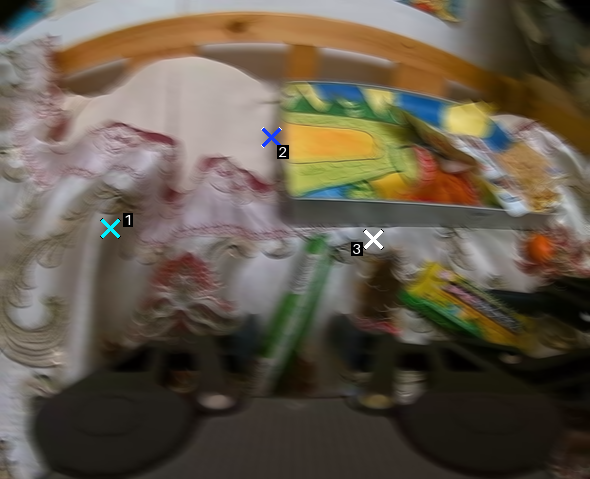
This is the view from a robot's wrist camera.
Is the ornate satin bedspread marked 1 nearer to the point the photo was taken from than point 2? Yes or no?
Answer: yes
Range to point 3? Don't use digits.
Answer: nine inches
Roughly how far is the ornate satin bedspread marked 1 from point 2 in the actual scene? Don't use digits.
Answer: nine inches
